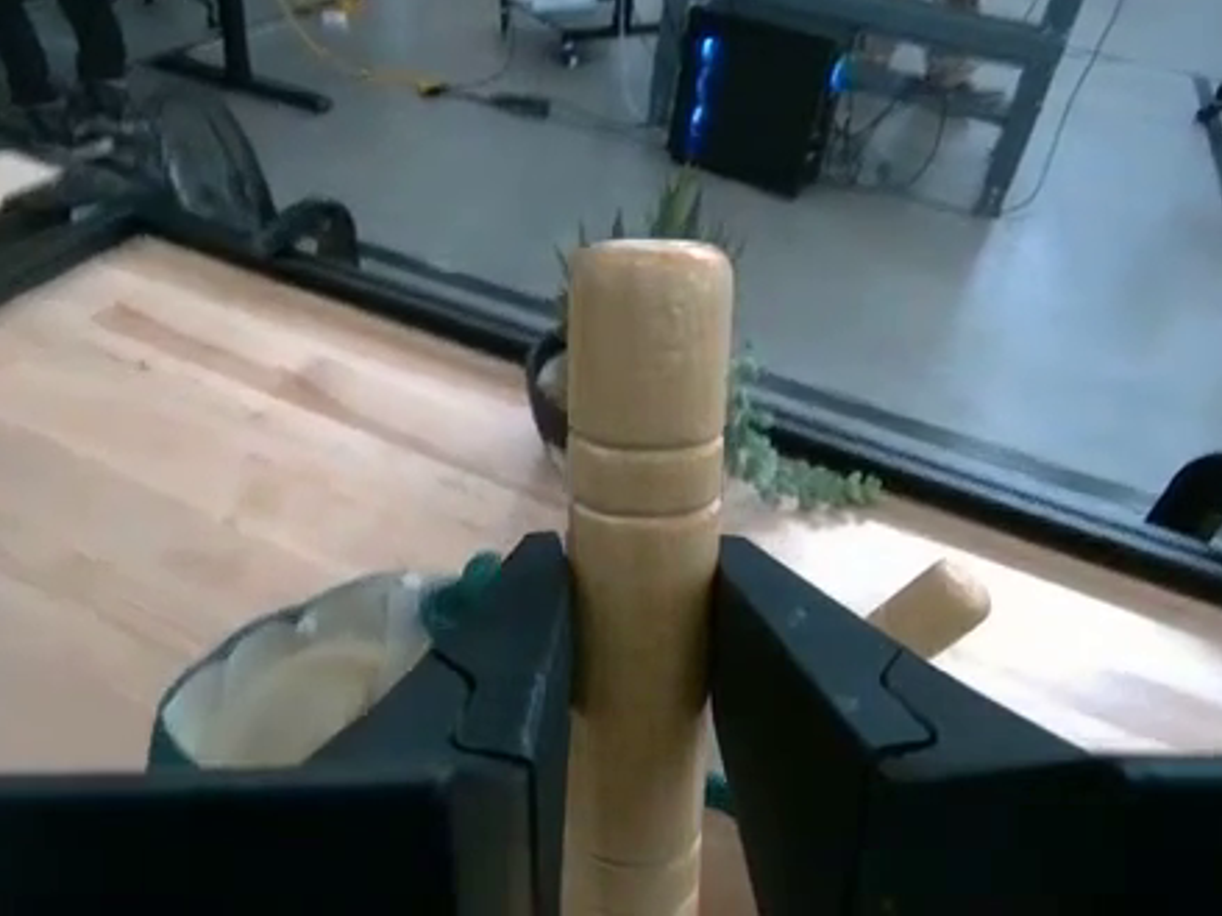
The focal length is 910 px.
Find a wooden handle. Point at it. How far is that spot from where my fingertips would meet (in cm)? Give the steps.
Where the fingertips would meet: pixel (652, 570), depth ≈ 10.9 cm
Wooden handle: pixel (939, 608), depth ≈ 20.4 cm
Forward = object depth − fingertip depth = 20.4 − 10.9 = 9.5 cm
Right of the fingertips ≈ 7.4 cm
Down from the fingertips ≈ 2.5 cm
Distance = √(forward² + right² + down²) = √(9.5² + 7.4² + 2.5²) = 12.3 cm
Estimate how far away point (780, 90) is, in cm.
274.2
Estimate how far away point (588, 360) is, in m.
0.093
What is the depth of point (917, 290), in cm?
238.0
